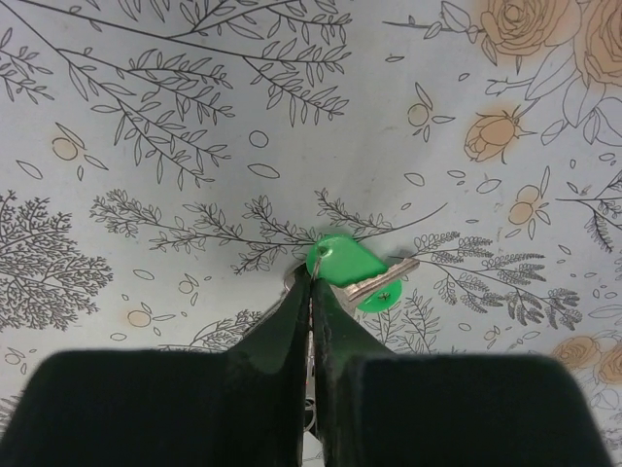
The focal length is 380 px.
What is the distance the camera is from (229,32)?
0.111 meters

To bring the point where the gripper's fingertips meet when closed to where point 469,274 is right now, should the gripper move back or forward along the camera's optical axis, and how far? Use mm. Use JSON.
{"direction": "forward", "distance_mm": 19}

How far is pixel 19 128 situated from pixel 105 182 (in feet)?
0.091

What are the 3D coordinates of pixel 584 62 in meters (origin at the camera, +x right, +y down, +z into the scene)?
(0.093, -0.060, 0.129)

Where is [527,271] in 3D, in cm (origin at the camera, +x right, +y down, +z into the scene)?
(9.7, 1.5, 17.2)

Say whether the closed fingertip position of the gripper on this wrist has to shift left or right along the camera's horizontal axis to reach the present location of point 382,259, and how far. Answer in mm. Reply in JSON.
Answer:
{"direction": "right", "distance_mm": 29}

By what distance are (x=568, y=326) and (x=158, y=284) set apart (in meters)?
0.198

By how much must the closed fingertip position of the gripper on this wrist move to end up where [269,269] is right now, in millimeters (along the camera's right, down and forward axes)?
(-17, -6, 4)

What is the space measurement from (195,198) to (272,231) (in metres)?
0.030

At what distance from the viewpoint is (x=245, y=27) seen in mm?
111

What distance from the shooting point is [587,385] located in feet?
0.723

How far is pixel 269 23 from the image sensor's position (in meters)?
0.112

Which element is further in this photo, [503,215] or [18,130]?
[503,215]

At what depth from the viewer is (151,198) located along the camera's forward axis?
133 mm

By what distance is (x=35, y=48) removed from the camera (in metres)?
0.107

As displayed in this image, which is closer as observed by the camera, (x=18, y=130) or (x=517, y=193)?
(x=18, y=130)

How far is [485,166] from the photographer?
5.64 inches

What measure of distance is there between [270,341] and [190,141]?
2.95 inches

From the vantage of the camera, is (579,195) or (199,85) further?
(579,195)

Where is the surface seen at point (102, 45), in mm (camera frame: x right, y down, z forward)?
(-61, -56, 109)

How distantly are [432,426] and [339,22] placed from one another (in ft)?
0.380

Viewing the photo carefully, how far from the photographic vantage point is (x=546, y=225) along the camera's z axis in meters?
0.160

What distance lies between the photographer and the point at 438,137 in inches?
5.33

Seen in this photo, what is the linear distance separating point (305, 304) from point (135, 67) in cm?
8.7

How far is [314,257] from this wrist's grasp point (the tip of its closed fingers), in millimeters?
11
